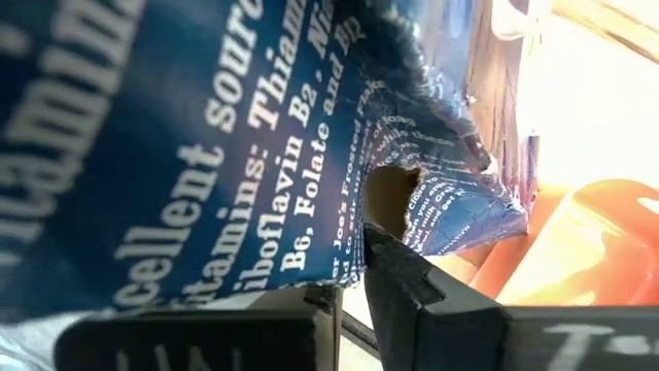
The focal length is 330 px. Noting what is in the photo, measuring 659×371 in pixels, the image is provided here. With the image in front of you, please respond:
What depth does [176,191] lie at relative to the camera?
43 millimetres

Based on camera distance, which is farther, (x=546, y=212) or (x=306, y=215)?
(x=546, y=212)

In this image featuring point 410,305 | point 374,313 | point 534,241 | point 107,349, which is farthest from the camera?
point 534,241

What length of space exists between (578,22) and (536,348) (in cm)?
33.3

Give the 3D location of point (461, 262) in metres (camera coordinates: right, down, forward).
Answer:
(0.113, 0.064, 0.286)

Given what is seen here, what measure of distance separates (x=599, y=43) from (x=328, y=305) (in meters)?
0.334

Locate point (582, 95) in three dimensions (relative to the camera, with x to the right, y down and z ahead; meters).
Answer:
(0.209, -0.076, 0.274)

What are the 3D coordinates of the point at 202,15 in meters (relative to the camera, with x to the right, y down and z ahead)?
(-0.015, -0.020, 0.038)

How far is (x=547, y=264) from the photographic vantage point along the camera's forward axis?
0.280 metres

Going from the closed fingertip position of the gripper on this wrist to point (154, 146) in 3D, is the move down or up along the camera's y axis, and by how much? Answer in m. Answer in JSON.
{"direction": "up", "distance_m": 0.023}

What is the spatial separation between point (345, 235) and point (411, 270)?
1.6 centimetres

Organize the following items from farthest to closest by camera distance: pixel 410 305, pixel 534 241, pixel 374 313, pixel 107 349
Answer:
pixel 534 241
pixel 374 313
pixel 410 305
pixel 107 349

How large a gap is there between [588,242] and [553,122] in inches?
4.11

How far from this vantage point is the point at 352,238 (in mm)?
80

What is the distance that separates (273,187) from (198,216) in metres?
0.014

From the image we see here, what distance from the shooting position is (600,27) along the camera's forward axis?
26.9 cm

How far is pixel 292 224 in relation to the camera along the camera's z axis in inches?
2.45

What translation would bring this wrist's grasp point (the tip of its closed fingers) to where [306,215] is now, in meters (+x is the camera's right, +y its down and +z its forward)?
(-0.015, -0.013, -0.044)

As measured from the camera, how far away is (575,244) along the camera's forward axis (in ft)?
0.908

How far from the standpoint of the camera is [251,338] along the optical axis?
0.035m

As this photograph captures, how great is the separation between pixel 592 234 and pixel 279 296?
0.313 meters

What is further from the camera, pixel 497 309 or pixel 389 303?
pixel 389 303

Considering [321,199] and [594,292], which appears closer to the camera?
[321,199]

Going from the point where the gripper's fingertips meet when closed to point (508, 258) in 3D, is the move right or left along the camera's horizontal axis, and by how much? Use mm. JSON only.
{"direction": "right", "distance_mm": 137}

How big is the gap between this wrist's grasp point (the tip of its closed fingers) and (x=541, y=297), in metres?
0.255

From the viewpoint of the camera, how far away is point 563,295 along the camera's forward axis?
0.924 feet

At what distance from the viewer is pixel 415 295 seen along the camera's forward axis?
6.3 cm
